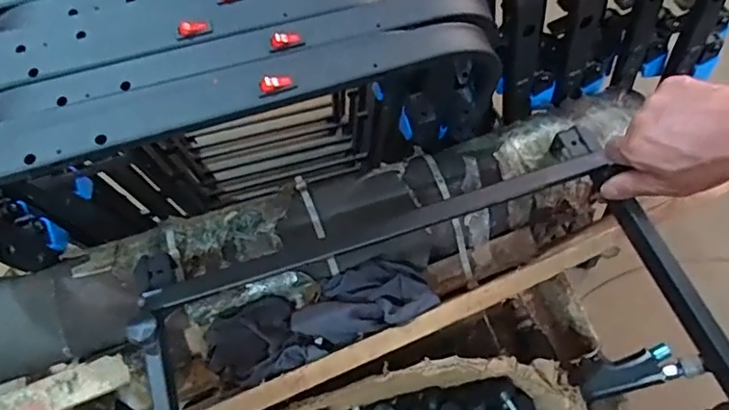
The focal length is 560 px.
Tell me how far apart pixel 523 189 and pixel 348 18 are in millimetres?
237

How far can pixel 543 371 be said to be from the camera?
564mm

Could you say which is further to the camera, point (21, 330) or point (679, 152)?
point (21, 330)

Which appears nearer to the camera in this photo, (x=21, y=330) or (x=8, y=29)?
(x=8, y=29)

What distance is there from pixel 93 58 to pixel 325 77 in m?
0.200

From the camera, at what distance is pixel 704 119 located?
0.460 metres

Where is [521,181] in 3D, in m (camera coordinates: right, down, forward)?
(0.156, -0.023, 0.559)

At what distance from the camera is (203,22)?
0.477 metres

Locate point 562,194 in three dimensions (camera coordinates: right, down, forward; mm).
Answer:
(224, -11, 632)

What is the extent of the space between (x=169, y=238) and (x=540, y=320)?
49.7 centimetres

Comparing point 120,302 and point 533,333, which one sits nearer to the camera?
point 120,302

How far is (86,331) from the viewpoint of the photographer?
55.0 cm

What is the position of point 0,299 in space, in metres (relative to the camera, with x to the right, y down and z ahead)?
(-0.365, 0.095, 0.562)

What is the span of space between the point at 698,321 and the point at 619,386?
0.190 meters

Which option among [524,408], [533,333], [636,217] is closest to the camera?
[636,217]

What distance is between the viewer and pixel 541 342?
75.2 centimetres

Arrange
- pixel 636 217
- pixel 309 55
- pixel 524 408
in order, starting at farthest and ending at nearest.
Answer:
pixel 524 408, pixel 636 217, pixel 309 55

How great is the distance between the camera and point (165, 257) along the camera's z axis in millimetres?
551

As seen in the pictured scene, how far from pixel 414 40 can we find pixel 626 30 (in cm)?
39.7

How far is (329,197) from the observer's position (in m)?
0.607

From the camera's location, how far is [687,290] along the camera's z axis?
52.1 cm

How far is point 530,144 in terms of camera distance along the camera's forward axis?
2.071ft

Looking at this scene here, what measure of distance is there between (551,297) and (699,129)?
1.254 feet
